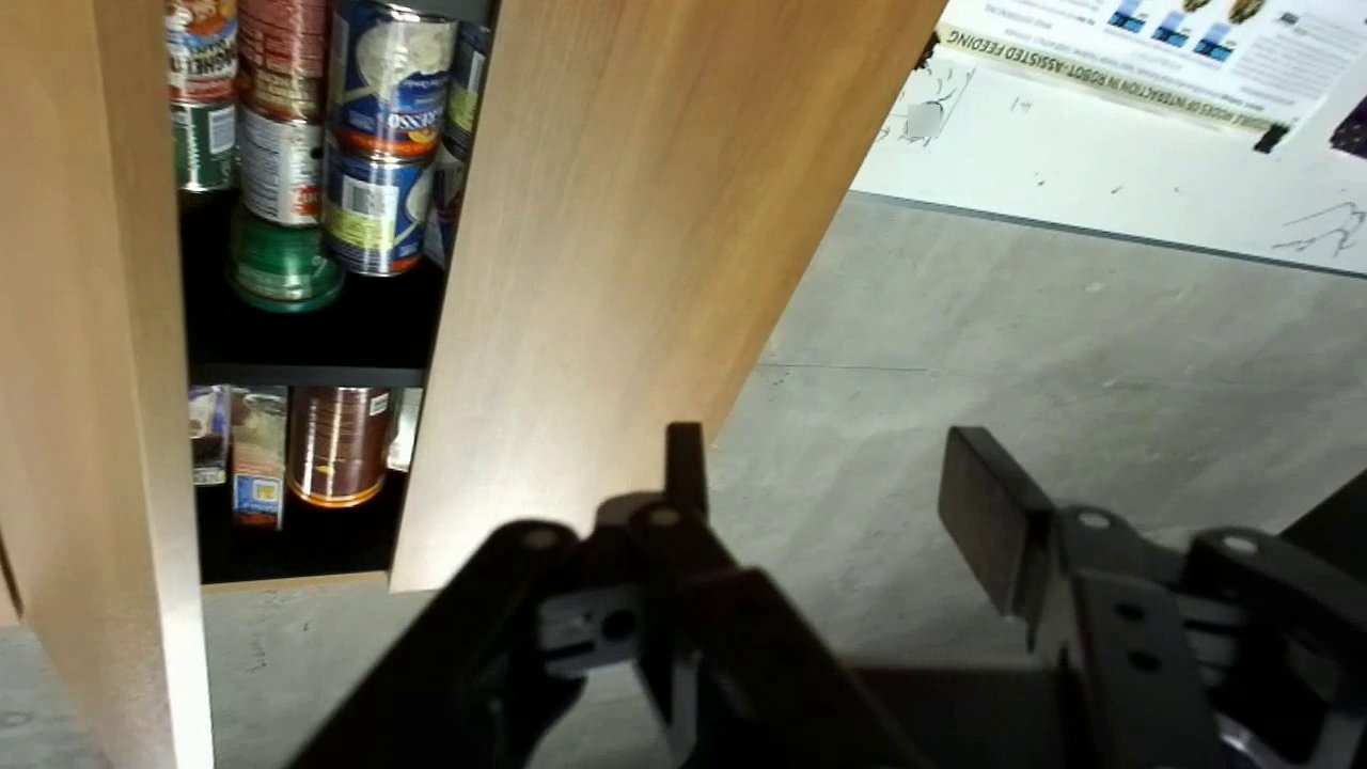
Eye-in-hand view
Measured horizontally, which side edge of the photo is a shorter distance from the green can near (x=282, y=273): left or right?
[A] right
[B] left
B
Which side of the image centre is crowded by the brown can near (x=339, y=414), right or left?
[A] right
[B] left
B
